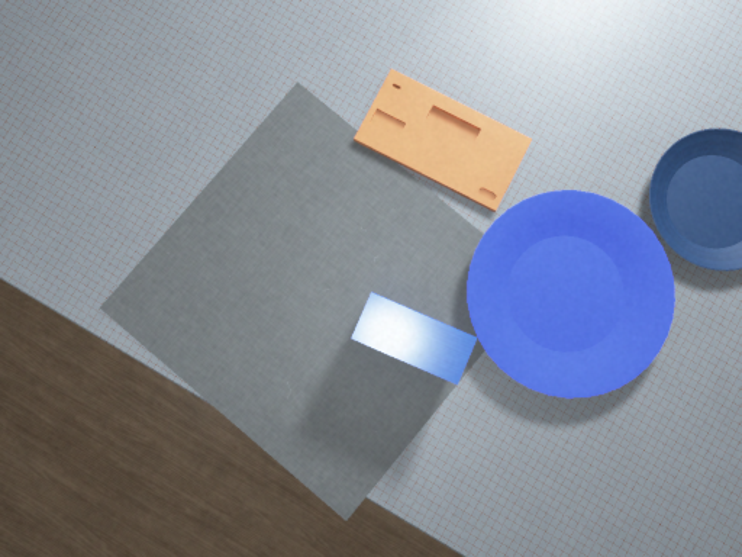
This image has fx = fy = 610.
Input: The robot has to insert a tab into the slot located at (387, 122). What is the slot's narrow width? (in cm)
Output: 2
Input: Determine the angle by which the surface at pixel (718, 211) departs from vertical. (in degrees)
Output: 90
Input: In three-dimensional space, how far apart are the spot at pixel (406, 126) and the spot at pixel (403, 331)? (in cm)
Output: 25
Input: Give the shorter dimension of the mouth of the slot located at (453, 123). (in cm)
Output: 2
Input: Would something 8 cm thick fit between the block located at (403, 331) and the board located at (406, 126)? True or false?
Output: True
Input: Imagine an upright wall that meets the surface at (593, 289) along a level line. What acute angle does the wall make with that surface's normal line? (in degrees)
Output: 0
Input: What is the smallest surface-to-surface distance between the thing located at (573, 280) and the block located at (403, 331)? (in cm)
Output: 1
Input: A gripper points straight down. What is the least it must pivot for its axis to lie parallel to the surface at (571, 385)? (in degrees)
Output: 66
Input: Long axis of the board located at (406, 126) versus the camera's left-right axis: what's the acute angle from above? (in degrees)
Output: 27
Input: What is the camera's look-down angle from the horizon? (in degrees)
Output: 85
